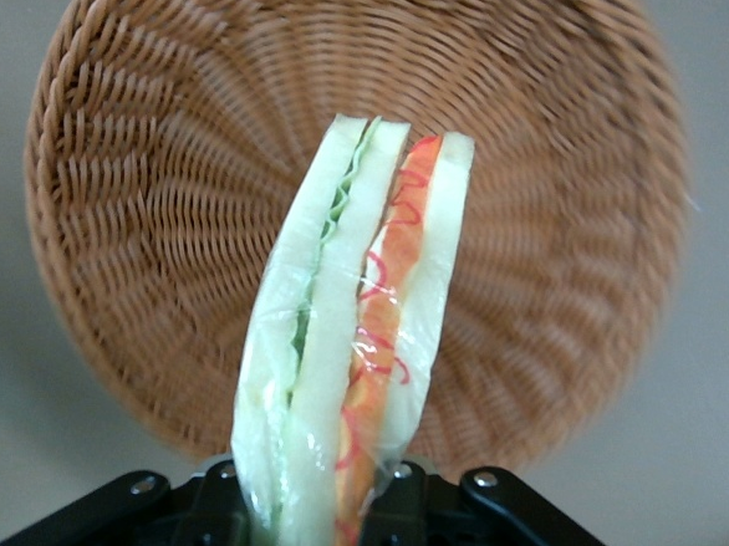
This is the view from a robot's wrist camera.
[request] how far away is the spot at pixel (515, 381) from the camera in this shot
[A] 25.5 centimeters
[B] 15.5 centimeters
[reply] A
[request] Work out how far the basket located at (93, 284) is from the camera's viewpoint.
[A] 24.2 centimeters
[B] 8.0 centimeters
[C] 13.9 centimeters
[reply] A
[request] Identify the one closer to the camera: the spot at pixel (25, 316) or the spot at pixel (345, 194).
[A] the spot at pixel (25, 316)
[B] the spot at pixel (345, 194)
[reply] B
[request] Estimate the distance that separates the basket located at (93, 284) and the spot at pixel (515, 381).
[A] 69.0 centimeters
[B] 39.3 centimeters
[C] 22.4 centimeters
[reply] C
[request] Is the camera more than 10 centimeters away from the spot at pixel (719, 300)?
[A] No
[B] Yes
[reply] B
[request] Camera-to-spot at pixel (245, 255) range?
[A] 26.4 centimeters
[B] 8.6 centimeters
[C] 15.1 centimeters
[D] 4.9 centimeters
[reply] A
